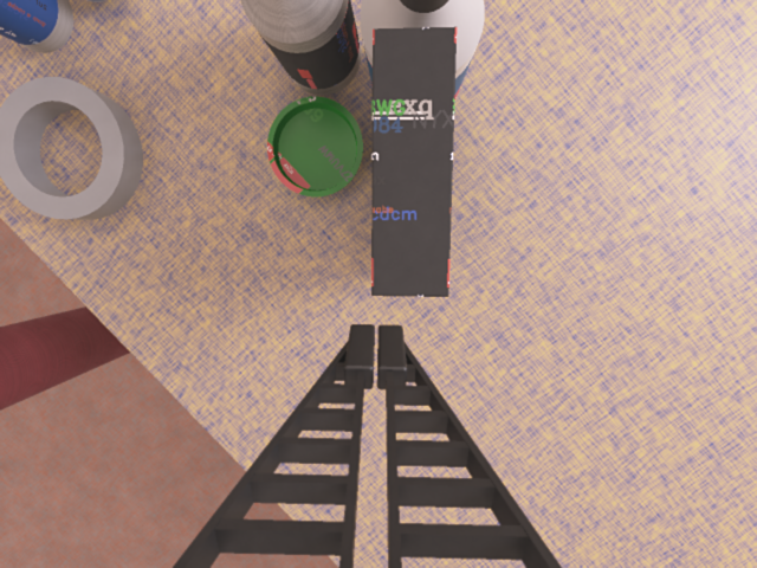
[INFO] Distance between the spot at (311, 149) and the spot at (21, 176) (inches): 9.5
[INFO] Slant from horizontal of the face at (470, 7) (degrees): 55
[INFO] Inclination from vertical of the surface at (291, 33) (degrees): 36
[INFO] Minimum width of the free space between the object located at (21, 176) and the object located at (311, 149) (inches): 4.5
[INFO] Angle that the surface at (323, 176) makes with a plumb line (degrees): 90
